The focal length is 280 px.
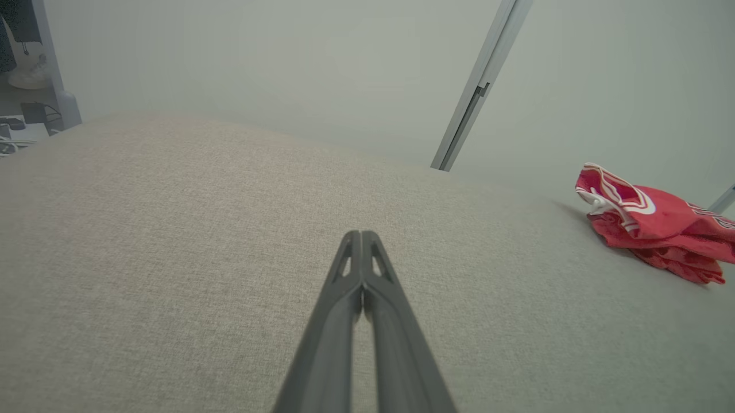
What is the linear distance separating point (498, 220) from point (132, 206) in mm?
404

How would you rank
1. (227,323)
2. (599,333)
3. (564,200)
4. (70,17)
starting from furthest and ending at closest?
1. (564,200)
2. (70,17)
3. (599,333)
4. (227,323)

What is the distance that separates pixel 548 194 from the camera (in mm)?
897

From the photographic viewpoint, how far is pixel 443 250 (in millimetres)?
290

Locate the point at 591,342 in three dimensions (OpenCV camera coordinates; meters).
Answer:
(0.201, 0.128, 0.246)

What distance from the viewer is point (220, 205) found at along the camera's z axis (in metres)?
0.265

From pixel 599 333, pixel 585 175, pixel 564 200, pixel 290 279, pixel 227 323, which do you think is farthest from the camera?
pixel 564 200

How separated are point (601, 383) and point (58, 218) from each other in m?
0.451

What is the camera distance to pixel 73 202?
22.7cm

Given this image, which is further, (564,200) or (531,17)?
(564,200)

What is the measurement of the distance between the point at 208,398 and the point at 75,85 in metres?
0.903

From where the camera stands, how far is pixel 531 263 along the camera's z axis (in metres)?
0.314

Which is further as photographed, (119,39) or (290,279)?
(119,39)

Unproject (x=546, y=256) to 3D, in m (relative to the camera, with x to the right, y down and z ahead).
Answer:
(0.216, 0.067, 0.336)

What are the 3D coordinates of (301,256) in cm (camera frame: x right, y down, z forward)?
(-5.4, 4.7, 23.6)

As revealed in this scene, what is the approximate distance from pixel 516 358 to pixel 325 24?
67.7cm

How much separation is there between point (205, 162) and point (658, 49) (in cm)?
99.2

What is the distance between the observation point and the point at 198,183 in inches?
11.21

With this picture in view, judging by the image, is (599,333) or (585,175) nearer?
(599,333)

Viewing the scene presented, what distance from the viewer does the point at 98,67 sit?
637 millimetres

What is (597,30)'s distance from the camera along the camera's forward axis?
623mm

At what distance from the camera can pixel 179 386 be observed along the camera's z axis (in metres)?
0.149

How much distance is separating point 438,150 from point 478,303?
0.607 m
